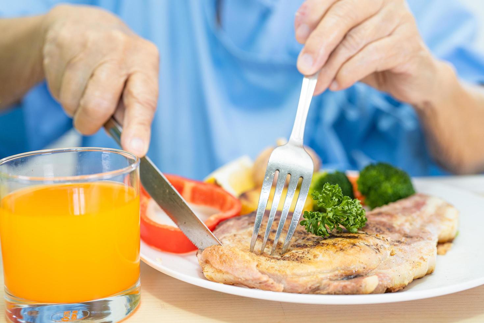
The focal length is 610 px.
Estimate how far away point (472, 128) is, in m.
0.660
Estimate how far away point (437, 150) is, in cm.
68.0
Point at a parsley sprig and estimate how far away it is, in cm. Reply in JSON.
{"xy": [334, 212], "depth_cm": 36.1}
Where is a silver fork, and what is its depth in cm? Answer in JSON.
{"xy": [286, 166], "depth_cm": 38.9}
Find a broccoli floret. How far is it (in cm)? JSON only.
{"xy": [384, 184], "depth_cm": 49.1}
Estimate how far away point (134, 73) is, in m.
0.451
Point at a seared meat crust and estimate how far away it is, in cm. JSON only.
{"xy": [336, 253], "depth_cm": 33.9}
